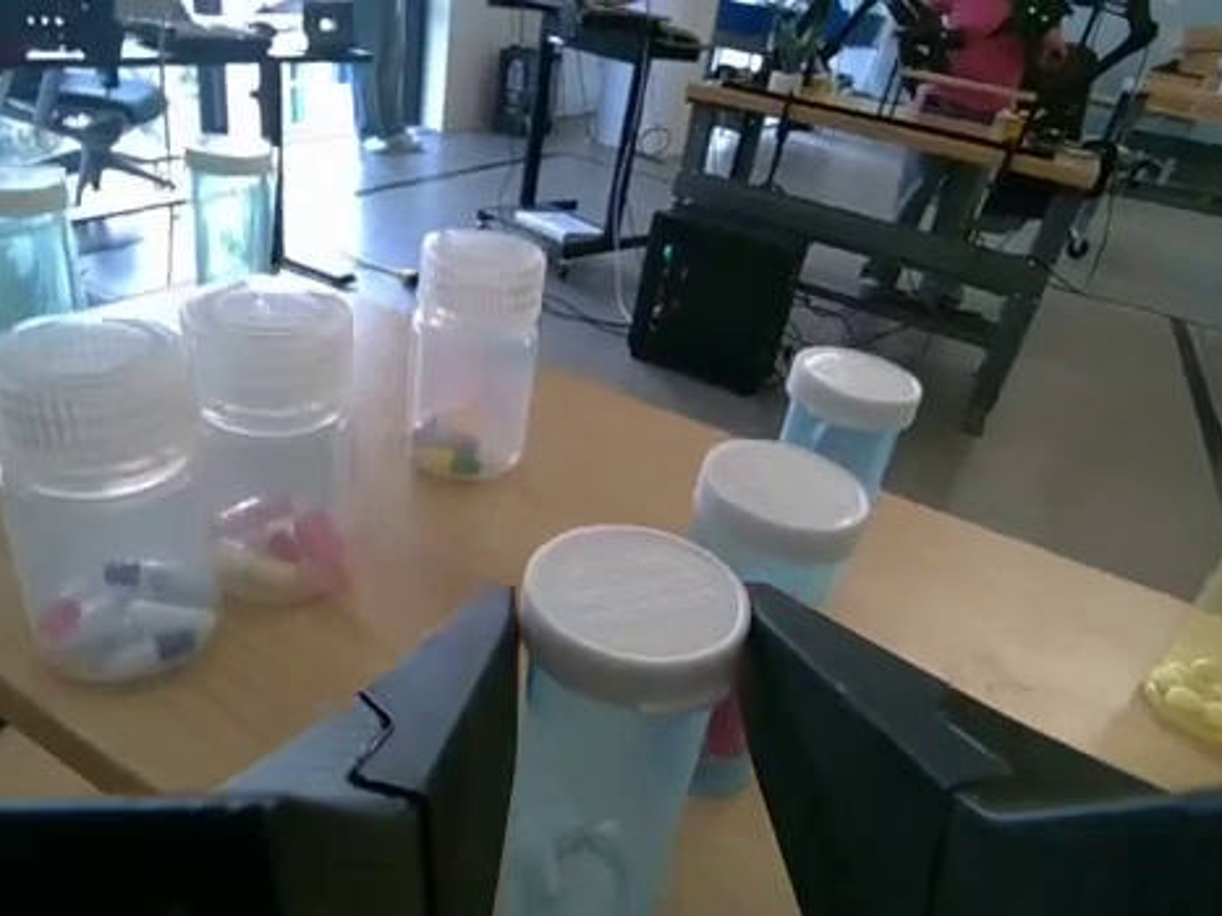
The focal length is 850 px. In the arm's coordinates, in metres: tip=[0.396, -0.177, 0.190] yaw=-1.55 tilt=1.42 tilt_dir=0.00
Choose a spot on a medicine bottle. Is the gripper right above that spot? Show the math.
Medicine bottle: pixel (616, 687)
Where the gripper would land: (639, 617)
Error right in the picture ≈ -0.004 m
Error up in the picture ≈ -0.016 m
Picture right, in the arm's axes = (cos(yaw), sin(yaw)) = (cos(-1.55), sin(-1.55)) = (0.021, -1.000)
Picture up, in the arm's axes = (-sin(yaw), cos(yaw)) = (1.000, 0.021)
Move = error right * picture right + error up * picture up = -0.004 * (0.021, -1.000) + (-0.016) * (1.000, 0.021) = (-0.016, 0.004) m
New position = tip + move = (0.396, -0.177) + (-0.016, 0.004) = (0.380, -0.173) m
Length of the move = sqrt((-0.016)^2 + 0.004^2) = 0.016 m
Lined up (within 0.02 m)? 0.016 < 0.02, so yes
